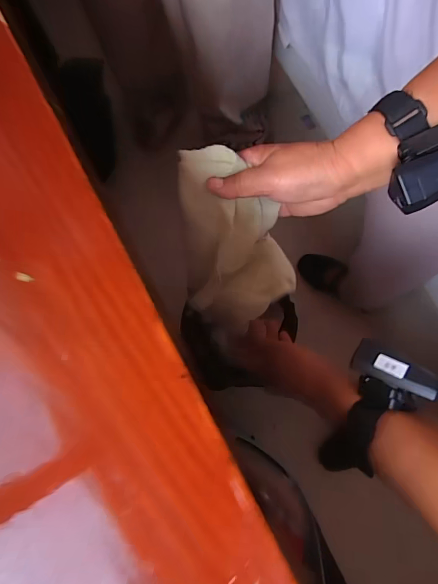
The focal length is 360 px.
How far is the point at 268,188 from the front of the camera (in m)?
0.304

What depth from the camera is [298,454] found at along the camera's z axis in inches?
37.23

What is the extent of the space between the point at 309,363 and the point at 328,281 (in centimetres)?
63.3

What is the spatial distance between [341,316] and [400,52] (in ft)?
1.584

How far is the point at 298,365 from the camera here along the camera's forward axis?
1.205 feet

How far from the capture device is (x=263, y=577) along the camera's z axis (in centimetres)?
15.6

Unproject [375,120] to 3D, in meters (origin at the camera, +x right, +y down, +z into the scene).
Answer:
(0.121, -0.133, 0.277)

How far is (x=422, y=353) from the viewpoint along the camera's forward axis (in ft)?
2.339

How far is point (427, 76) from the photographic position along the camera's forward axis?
26.2 centimetres

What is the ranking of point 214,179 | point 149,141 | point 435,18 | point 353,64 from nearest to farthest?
point 214,179 → point 435,18 → point 353,64 → point 149,141

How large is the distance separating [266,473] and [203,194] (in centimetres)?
57.4

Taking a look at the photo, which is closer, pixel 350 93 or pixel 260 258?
pixel 260 258

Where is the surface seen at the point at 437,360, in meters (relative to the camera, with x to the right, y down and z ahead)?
(0.423, 0.132, 0.698)

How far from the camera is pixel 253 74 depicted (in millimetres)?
734

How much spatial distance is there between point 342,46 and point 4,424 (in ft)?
3.146

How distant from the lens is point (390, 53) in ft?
1.744

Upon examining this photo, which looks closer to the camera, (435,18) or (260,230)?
(260,230)

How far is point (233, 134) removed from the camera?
37.79 inches

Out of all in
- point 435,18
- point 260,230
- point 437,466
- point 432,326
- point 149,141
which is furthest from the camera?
point 149,141

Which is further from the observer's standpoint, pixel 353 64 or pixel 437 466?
pixel 353 64

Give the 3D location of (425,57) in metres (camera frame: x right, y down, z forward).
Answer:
(0.304, -0.346, 0.525)

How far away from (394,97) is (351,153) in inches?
2.12

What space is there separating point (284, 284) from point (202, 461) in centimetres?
24.1
